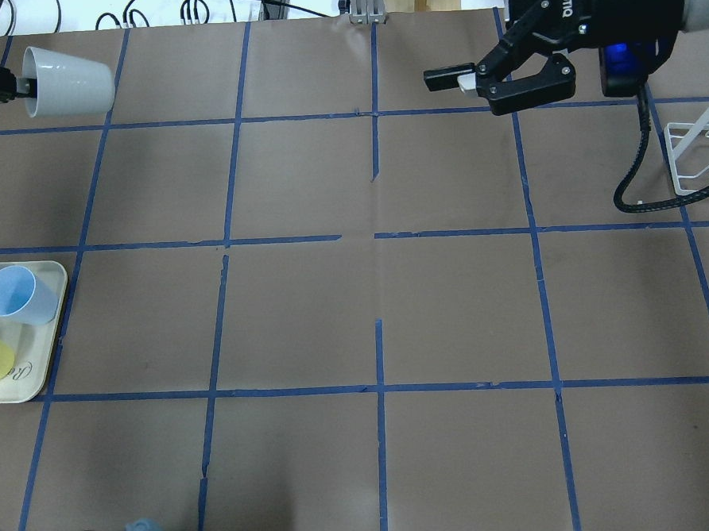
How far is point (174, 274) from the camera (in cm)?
87.5
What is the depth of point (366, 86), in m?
1.005
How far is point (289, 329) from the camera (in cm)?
82.9
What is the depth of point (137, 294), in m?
0.864
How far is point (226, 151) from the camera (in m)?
0.965
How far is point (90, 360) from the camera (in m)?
0.828
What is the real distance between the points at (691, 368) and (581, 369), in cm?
15.1
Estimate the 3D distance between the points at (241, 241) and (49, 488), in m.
0.431
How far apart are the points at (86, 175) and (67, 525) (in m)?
0.548
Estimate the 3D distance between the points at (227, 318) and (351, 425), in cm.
24.5
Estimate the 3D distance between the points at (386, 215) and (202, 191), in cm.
31.6
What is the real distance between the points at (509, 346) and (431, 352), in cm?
11.2
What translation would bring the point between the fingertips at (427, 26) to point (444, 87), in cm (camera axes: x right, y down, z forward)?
1.0, 5.3, -2.1
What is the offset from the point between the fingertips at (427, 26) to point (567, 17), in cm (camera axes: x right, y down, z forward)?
9.0, 1.3, -4.9
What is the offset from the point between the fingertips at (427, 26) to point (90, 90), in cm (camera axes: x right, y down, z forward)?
-36.1, -0.9, 20.6
